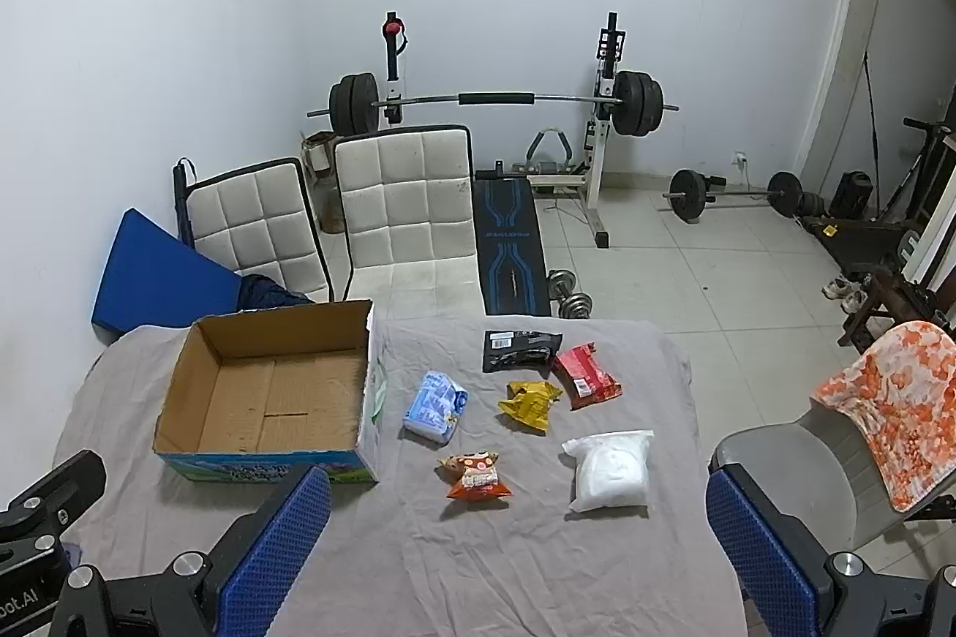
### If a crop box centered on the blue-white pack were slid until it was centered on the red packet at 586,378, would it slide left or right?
right

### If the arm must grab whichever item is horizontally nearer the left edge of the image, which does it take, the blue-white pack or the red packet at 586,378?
the blue-white pack

